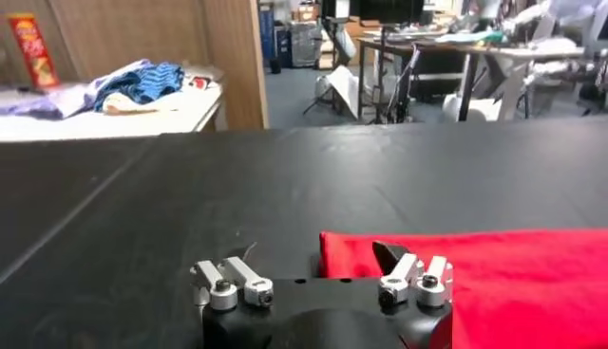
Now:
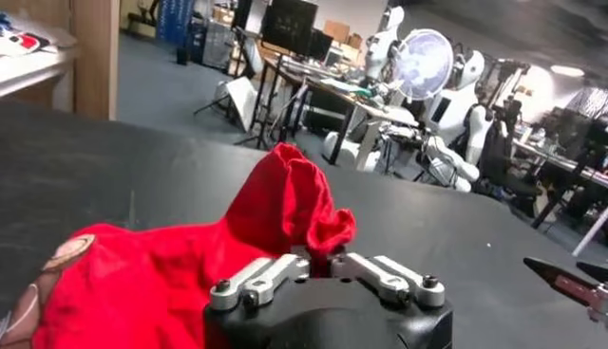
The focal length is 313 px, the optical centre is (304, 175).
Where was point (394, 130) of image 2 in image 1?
[539, 69]
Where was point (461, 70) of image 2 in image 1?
out of view
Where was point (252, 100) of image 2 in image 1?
[354, 86]
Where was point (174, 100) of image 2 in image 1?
[282, 107]
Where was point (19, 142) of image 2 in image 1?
[257, 163]
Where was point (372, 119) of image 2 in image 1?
[517, 62]
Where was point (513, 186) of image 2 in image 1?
out of view
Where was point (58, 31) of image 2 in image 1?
[211, 68]
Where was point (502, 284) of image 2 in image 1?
out of view
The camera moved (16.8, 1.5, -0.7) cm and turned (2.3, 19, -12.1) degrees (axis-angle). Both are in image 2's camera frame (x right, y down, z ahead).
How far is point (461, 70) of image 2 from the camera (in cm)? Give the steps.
Same point in image 1: out of view, so can't triangulate
Depth ≈ 188.5 cm
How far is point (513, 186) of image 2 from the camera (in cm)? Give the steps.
Same point in image 1: out of view, so can't triangulate
Depth ≈ 270.0 cm
